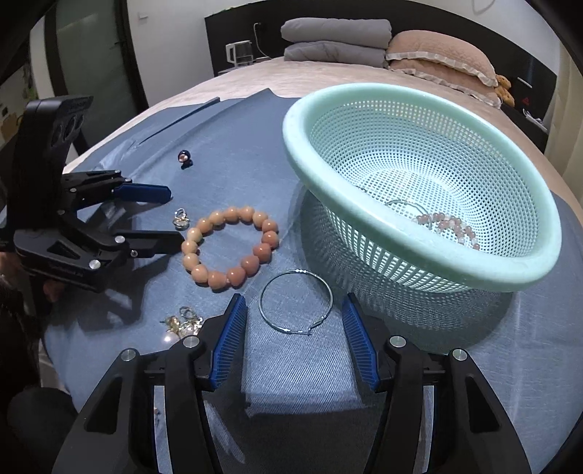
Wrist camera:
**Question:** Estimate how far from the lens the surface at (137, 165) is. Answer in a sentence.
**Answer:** I'd say 0.254 m.

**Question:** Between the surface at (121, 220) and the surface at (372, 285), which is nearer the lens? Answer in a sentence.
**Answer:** The surface at (372, 285) is closest.

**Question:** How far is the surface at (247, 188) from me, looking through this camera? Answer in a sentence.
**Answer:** I'd say 0.190 m.

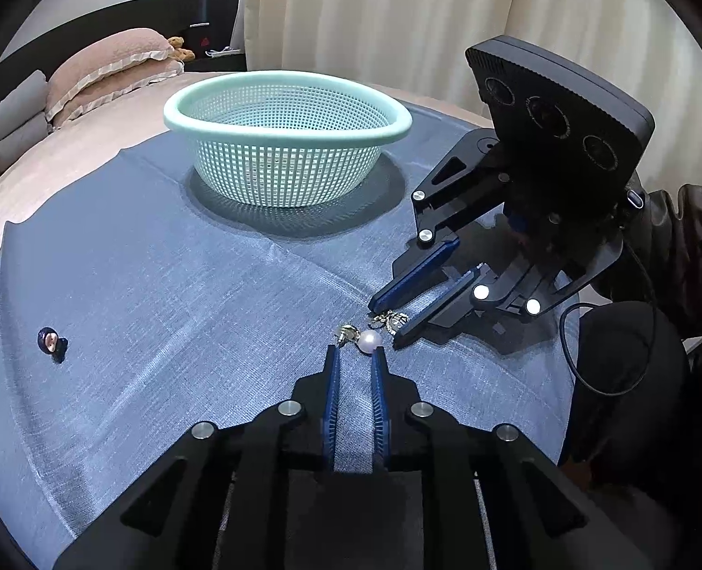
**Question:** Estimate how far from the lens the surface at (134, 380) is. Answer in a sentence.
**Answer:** I'd say 0.104 m.

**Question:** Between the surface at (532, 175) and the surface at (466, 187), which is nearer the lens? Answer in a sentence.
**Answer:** The surface at (532, 175) is closest.

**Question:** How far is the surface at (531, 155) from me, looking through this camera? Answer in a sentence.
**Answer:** I'd say 0.111 m.

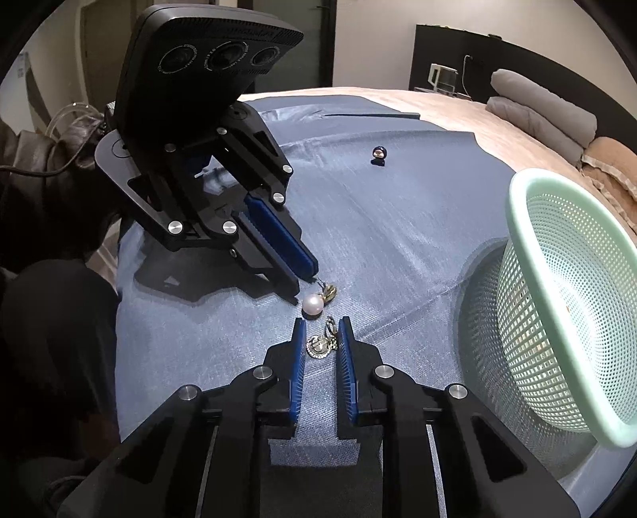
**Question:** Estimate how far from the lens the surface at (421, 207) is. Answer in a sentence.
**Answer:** I'd say 0.196 m.

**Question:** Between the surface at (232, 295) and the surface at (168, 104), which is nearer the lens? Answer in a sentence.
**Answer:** The surface at (168, 104) is closest.

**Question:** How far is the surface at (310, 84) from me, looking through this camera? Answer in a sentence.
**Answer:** I'd say 1.443 m.

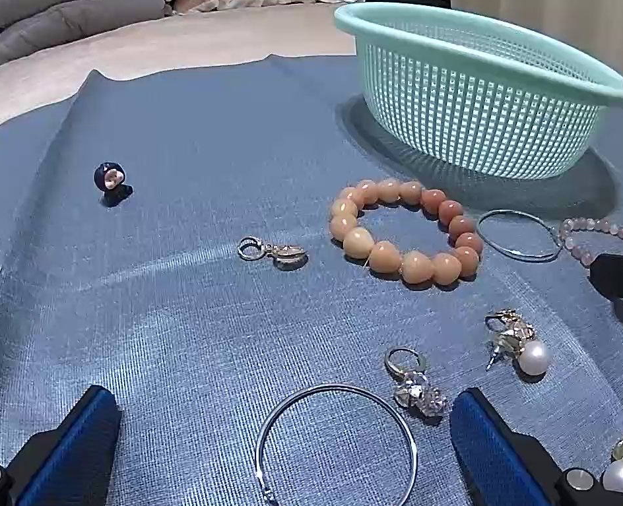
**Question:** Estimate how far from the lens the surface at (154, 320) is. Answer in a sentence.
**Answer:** I'd say 0.126 m.

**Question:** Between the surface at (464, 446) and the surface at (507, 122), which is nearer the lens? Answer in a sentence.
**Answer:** The surface at (464, 446) is closest.

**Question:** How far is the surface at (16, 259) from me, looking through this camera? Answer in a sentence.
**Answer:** I'd say 0.135 m.

